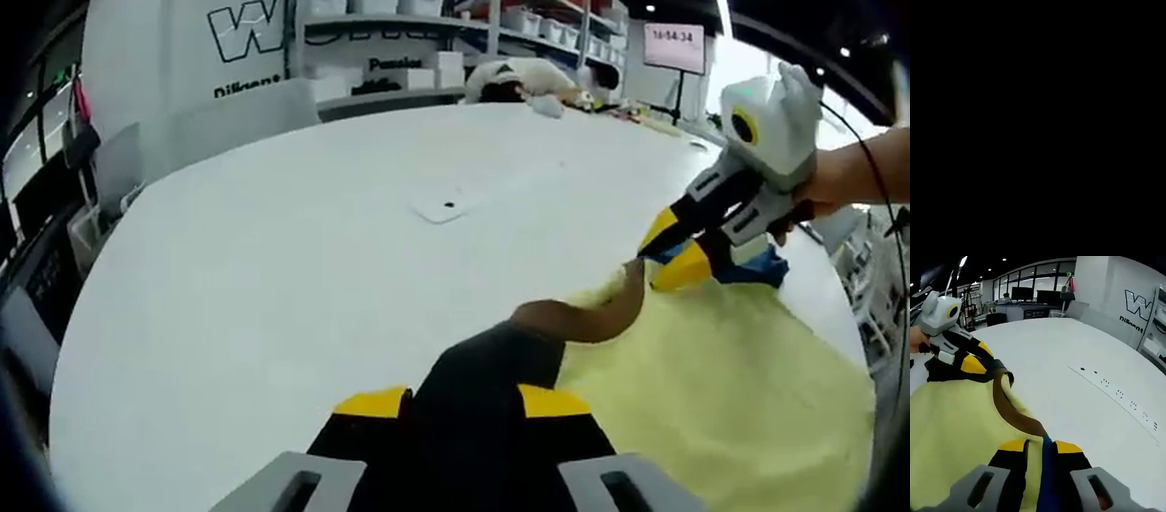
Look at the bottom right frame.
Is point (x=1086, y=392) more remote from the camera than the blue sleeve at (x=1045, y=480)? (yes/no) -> Yes
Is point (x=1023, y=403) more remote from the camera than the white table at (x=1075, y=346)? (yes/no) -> No
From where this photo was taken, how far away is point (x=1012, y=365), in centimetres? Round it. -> Roughly 23 centimetres
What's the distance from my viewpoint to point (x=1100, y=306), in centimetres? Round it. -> Roughly 154 centimetres
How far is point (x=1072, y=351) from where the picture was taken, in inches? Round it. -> Roughly 12 inches
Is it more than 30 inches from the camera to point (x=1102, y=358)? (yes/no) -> No
